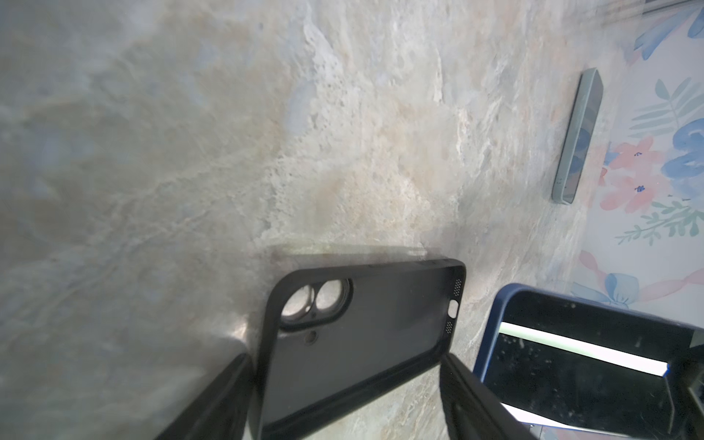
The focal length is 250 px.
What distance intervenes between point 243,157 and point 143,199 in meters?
0.030

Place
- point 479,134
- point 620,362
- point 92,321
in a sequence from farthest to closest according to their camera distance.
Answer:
point 479,134 > point 620,362 > point 92,321

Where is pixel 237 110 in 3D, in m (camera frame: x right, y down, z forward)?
(-0.035, -0.034, 0.079)

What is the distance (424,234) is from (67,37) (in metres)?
0.158

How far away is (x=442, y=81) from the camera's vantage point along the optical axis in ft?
0.457

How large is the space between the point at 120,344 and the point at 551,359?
0.189 meters

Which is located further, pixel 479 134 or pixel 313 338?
pixel 479 134

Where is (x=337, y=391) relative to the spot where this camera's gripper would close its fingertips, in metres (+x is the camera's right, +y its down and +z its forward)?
(-0.003, 0.030, 0.034)

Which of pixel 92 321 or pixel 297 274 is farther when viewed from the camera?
pixel 297 274

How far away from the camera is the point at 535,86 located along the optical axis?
8.69 inches

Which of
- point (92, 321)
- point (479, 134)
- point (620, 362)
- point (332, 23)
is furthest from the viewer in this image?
point (479, 134)

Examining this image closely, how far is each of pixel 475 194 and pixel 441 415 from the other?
190 millimetres

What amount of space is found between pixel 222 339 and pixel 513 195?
259 millimetres

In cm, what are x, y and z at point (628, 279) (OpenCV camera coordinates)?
(59.9, 10.5, 51.9)

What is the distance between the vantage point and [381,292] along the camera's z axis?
0.133 metres

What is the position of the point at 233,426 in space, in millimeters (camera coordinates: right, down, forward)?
(-36, 61, 79)

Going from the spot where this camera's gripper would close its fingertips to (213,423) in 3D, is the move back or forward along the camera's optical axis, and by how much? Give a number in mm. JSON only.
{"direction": "back", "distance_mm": 28}

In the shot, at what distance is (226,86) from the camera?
0.250ft

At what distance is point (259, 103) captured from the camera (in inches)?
3.26

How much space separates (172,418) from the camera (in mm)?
83

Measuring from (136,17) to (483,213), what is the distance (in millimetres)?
220

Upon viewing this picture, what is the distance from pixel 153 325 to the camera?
75 mm

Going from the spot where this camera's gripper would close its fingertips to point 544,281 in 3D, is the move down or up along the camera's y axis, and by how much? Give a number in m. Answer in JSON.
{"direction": "down", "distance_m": 0.029}

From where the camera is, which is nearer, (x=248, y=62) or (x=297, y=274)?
(x=248, y=62)

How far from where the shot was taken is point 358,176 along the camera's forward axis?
115 millimetres

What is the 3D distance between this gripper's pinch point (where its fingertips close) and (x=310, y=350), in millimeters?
23

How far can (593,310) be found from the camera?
0.426 ft
